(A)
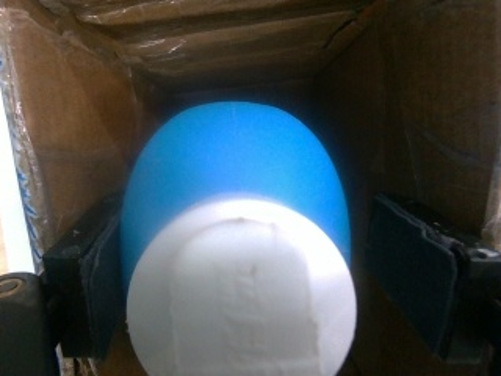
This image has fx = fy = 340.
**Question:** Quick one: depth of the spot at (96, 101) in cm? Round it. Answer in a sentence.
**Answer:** The camera is 10 cm from the spot at (96, 101).

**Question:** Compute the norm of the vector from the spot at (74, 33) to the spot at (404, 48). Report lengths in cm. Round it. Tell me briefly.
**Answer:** Straight line: 10 cm.

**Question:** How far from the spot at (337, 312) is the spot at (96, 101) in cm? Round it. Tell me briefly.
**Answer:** Estimated: 9 cm.

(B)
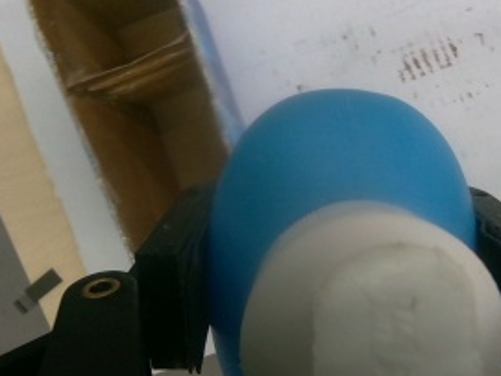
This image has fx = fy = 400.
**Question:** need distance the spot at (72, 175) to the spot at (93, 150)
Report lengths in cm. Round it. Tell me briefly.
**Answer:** Around 20 cm, point to point.

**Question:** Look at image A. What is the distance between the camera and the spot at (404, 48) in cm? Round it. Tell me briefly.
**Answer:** About 11 cm.

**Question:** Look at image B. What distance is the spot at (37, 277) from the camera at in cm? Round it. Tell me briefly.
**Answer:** About 52 cm from the camera.

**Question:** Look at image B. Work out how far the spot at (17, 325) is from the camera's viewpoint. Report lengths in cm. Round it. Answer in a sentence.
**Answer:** I'd estimate 125 cm.

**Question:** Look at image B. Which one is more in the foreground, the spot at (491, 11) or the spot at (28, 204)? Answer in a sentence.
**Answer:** It looks like the spot at (491, 11) is nearer.

